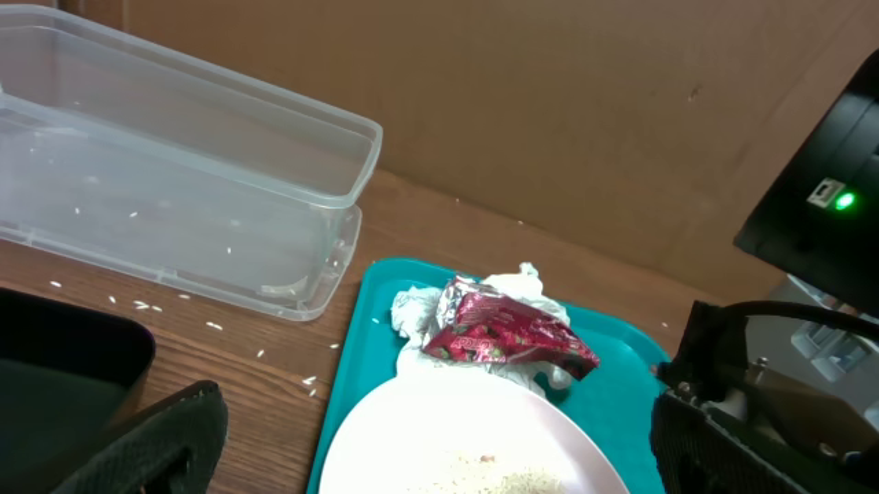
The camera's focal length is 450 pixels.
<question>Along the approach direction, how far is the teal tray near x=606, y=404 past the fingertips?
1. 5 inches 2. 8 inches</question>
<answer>2. 8 inches</answer>
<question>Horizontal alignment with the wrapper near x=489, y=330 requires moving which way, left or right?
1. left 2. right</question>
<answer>2. right</answer>
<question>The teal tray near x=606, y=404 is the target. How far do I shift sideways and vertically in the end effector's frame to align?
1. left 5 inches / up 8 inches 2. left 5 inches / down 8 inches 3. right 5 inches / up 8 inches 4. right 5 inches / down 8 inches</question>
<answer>4. right 5 inches / down 8 inches</answer>
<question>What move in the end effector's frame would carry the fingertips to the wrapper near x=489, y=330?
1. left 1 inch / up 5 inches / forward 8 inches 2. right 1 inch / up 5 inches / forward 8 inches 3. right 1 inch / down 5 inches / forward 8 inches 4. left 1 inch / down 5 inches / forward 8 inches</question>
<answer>3. right 1 inch / down 5 inches / forward 8 inches</answer>
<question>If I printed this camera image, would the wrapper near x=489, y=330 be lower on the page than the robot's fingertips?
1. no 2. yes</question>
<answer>1. no</answer>
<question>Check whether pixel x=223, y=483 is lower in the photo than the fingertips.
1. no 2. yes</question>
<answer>2. yes</answer>
